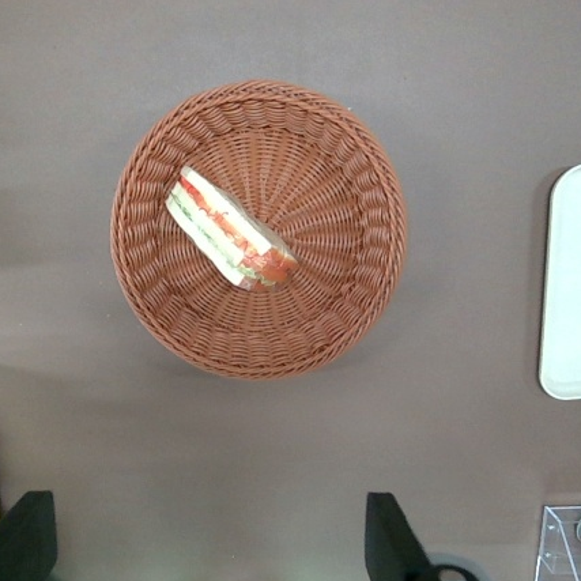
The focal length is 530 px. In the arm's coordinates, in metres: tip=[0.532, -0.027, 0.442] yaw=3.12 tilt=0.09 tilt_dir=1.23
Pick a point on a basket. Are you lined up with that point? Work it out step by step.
Basket: pixel (275, 143)
Where the gripper would land: (252, 278)
Offset right in the image ~ 0.026 m
Offset up in the image ~ 0.142 m
Image right, in the arm's axes = (cos(yaw), sin(yaw)) = (cos(3.12), sin(3.12)) = (-1.000, 0.022)
Image up, in the arm's axes = (-sin(yaw), cos(yaw)) = (-0.022, -1.000)
Move = offset right * image right + offset up * image up = 0.026 * (-1.000, 0.022) + 0.142 * (-0.022, -1.000) = (-0.029, -0.141) m
Target = tip + move = (0.532, -0.027) + (-0.029, -0.141) = (0.503, -0.168) m
Length of the move = sqrt((-0.029)**2 + (-0.141)**2) = 0.144 m
Lined up (within 0.02 m)? 0.144 >= 0.02, so no
